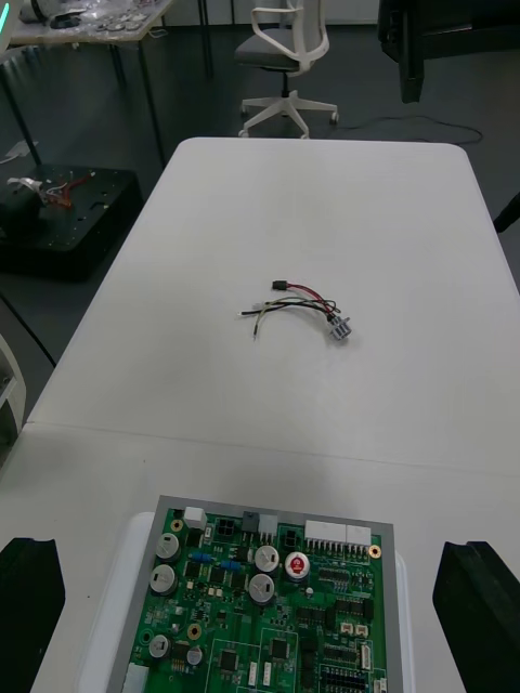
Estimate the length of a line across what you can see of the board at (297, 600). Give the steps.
Actual size ≈ 17.3 cm
Endpoints: (144, 600), (382, 600)
Apparent size = 382 - 144 = 238 px
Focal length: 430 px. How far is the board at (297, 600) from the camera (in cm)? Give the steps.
Depth = focal length · actual size / apparent size = 430 · 17.3 / 238 = 31.3 cm
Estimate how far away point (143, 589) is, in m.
0.31
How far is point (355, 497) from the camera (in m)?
0.50
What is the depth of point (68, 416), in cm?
59.5
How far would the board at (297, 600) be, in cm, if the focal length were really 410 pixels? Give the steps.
Depth = focal length · actual size / apparent size = 410 · 17.3 / 238 = 29.8 cm
